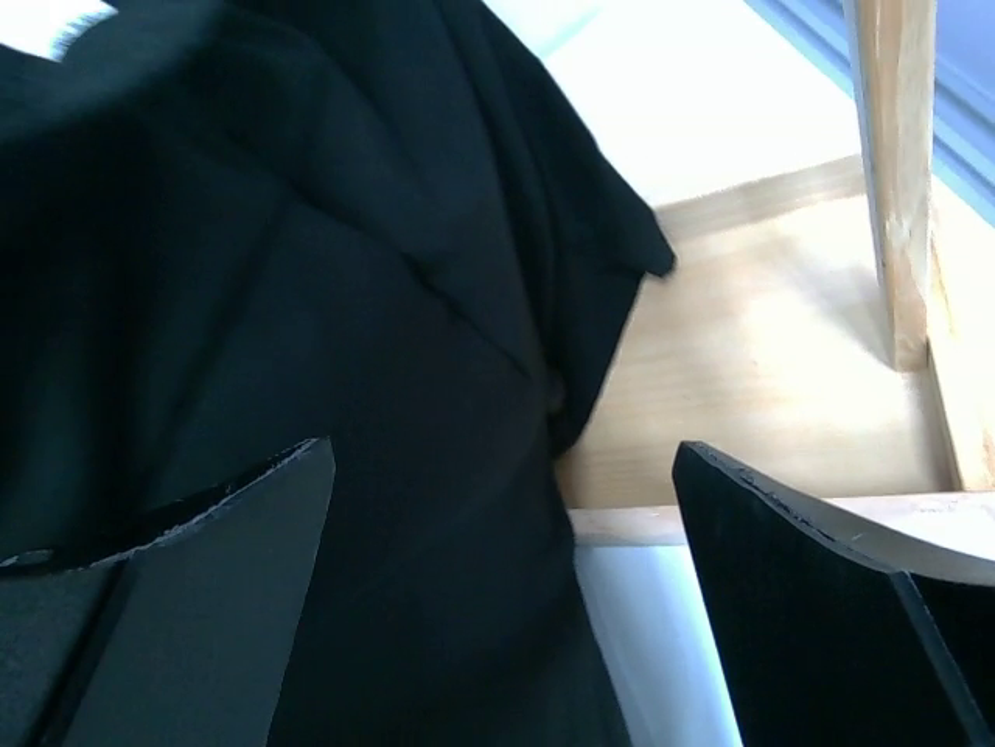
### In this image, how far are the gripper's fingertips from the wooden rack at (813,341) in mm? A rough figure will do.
302 millimetres

